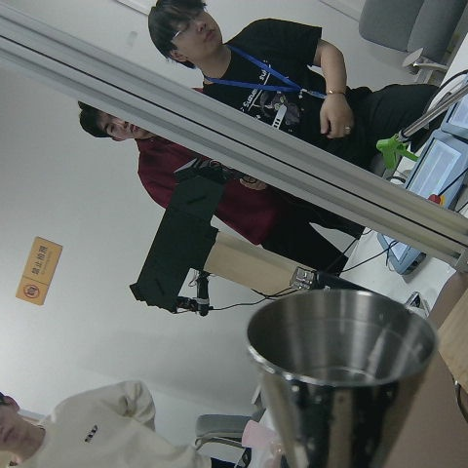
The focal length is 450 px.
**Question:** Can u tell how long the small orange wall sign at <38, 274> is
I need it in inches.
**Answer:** 14.9 inches, roughly.

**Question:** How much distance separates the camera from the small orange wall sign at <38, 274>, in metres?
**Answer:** 2.514 metres.

